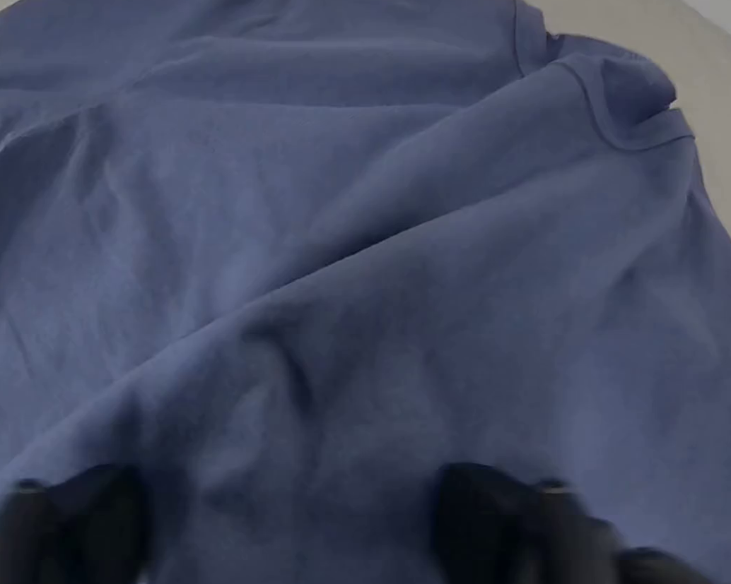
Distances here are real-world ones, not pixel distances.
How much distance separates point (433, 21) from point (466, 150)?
8.5 cm

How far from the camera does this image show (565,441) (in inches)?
5.95

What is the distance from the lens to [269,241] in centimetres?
15.0

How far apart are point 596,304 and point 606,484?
81mm

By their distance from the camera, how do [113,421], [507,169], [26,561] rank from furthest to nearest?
[507,169]
[113,421]
[26,561]

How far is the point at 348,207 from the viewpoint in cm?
15.6

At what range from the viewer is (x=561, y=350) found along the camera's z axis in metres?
0.163

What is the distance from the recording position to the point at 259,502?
11.8 cm

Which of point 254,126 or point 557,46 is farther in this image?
point 557,46

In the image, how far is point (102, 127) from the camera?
0.155m

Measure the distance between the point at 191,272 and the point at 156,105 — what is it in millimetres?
95

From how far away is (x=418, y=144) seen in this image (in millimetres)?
169

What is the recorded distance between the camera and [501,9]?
206mm

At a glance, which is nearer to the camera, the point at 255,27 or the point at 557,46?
the point at 255,27

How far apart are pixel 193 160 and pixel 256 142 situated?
3.0cm

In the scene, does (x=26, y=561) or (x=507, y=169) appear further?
(x=507, y=169)

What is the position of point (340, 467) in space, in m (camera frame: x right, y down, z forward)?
(-0.007, 0.060, 0.129)

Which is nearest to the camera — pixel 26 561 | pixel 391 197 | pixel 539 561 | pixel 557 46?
pixel 26 561

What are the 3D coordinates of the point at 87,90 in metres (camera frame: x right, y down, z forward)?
(-0.145, -0.111, 0.162)

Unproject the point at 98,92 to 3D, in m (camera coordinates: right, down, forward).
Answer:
(-0.137, -0.108, 0.162)

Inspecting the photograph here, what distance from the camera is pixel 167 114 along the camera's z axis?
0.164m

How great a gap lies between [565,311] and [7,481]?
0.243 metres
